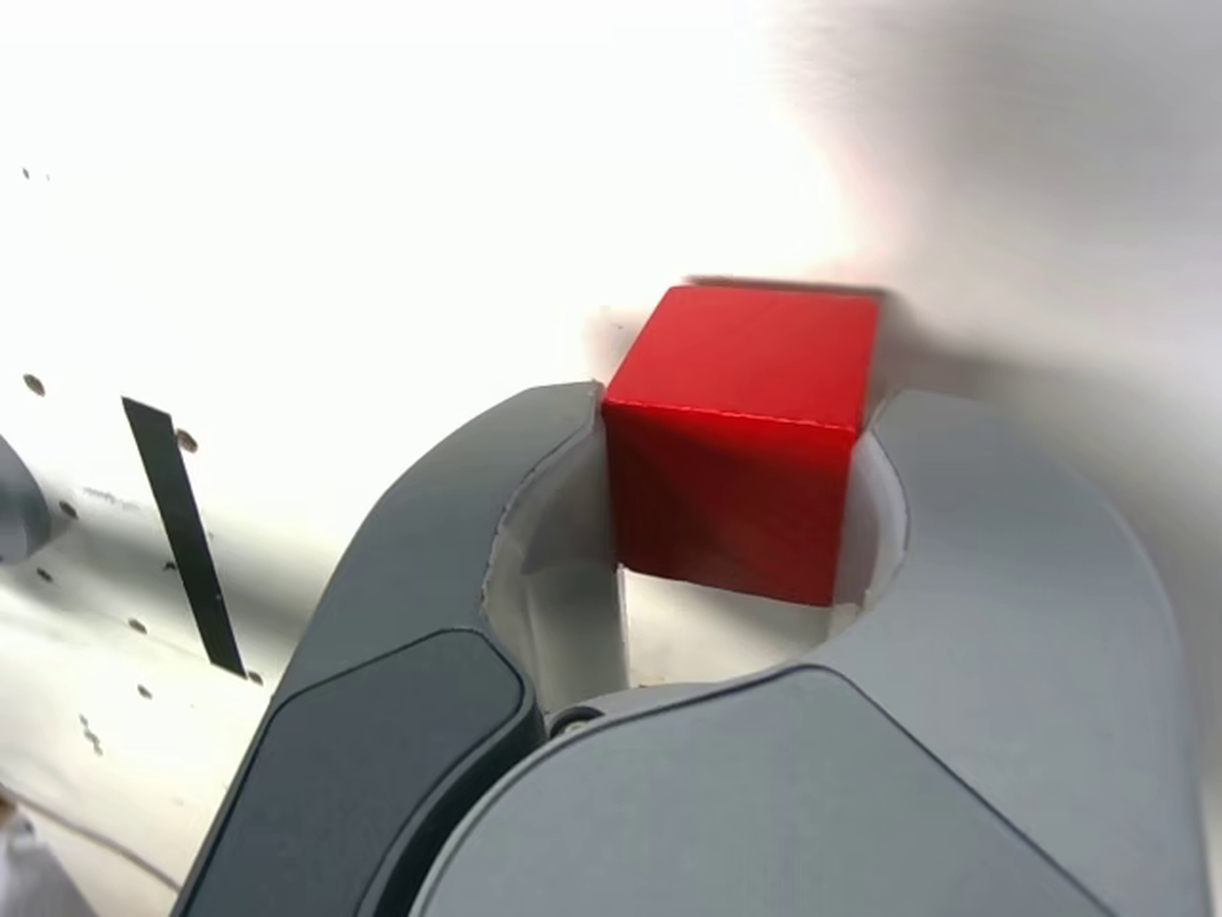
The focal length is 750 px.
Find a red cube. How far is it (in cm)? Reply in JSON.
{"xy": [736, 396], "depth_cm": 10.9}
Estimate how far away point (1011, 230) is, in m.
0.129
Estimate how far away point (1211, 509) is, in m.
0.145
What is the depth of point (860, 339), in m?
0.120
